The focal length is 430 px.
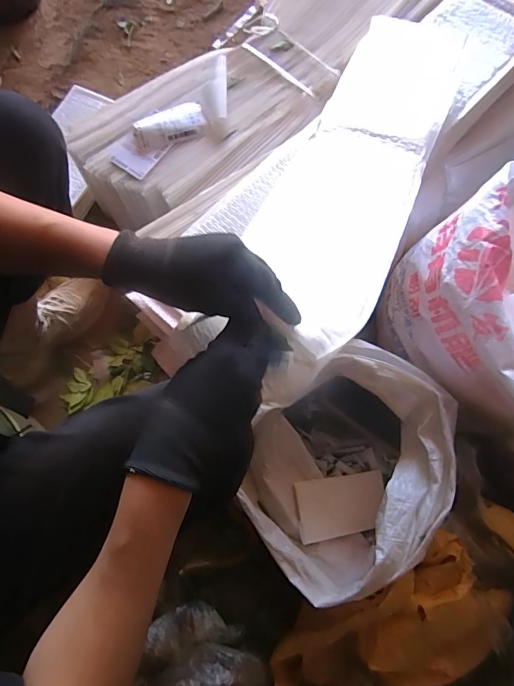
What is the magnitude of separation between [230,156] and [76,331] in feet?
1.406

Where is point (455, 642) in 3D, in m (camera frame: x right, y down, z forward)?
(0.267, 0.409, 0.586)

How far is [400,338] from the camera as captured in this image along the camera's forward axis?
0.661 metres

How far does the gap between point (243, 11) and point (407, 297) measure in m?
0.939

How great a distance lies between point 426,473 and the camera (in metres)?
0.535

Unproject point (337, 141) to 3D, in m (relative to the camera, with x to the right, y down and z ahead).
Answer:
(0.121, -0.312, 0.686)

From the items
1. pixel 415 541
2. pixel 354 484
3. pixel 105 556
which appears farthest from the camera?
pixel 354 484

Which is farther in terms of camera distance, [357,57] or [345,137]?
[357,57]

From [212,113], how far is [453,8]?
18.51 inches

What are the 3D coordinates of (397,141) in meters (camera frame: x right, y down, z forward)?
(0.207, -0.301, 0.669)

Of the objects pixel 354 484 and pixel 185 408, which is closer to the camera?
pixel 185 408

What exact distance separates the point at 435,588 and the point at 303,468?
0.703 feet

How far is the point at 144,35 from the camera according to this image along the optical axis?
3.434 feet

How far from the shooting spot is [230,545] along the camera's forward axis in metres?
0.704

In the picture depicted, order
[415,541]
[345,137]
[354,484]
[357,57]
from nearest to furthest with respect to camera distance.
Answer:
[415,541] → [354,484] → [345,137] → [357,57]

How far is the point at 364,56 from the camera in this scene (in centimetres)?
77.2

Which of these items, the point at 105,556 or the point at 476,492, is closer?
the point at 105,556

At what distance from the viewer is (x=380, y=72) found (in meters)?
0.736

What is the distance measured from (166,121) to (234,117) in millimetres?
123

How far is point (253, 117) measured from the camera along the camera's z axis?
30.91 inches

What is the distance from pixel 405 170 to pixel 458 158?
17.1cm

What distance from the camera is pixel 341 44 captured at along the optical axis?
848mm

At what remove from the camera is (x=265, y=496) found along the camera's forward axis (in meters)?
0.569
